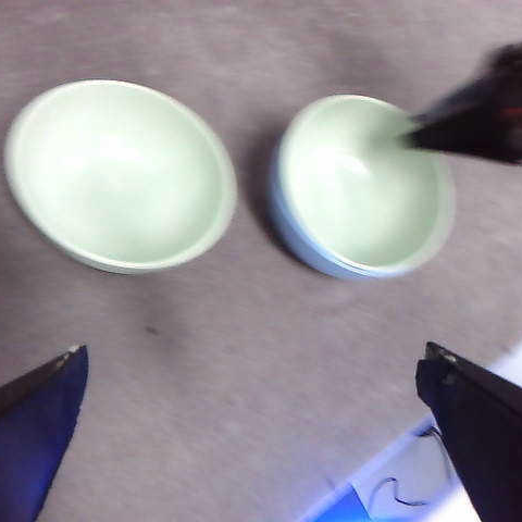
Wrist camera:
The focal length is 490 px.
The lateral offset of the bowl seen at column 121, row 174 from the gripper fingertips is 4 inches left.
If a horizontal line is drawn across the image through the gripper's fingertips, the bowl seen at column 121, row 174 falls above it.
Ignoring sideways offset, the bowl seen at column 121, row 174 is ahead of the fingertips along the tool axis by 10 inches.
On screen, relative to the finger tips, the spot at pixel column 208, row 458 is lower.
